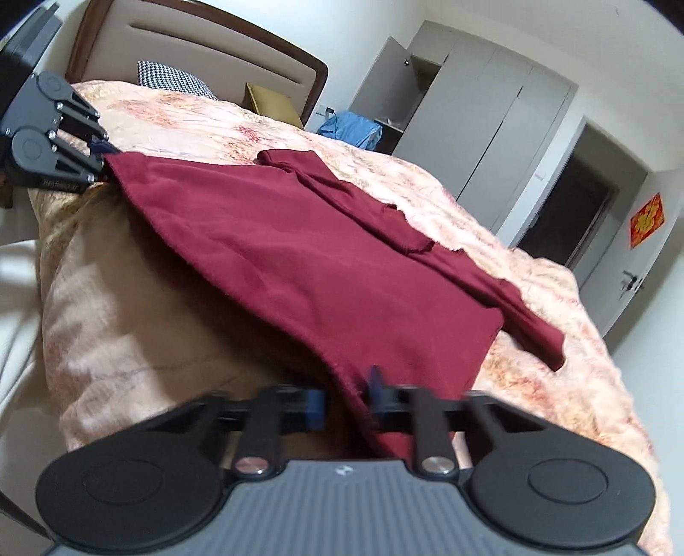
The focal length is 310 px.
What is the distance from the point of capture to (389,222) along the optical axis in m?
0.481

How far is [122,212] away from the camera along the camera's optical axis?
0.655 feet

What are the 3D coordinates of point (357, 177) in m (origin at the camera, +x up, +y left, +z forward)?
(0.309, -0.031, 0.796)

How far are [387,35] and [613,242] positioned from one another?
287.3 cm

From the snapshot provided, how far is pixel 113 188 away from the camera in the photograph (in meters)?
0.215

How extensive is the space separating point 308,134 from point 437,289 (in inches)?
46.62

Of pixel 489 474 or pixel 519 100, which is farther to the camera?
pixel 519 100

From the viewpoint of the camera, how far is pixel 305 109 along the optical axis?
206.6 centimetres

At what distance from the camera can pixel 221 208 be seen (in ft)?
0.769

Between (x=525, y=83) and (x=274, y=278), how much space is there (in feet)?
10.757

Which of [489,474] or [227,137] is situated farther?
[227,137]

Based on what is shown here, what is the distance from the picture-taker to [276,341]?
144mm

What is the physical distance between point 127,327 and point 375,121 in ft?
11.293

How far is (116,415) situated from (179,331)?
0.061 meters

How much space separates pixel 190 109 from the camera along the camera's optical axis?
0.676m

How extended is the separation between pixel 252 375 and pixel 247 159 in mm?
415

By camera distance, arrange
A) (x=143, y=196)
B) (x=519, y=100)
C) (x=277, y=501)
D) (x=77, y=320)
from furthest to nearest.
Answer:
1. (x=519, y=100)
2. (x=143, y=196)
3. (x=77, y=320)
4. (x=277, y=501)

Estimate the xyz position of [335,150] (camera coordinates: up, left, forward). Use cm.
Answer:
(61.6, 4.3, 125.2)

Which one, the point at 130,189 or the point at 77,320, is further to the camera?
the point at 130,189

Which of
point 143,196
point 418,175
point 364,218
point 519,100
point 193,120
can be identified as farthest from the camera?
point 519,100

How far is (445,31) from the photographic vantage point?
92.46 inches

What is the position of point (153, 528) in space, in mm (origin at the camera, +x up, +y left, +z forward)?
(-39, 32, 35)

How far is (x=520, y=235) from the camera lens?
259.9cm
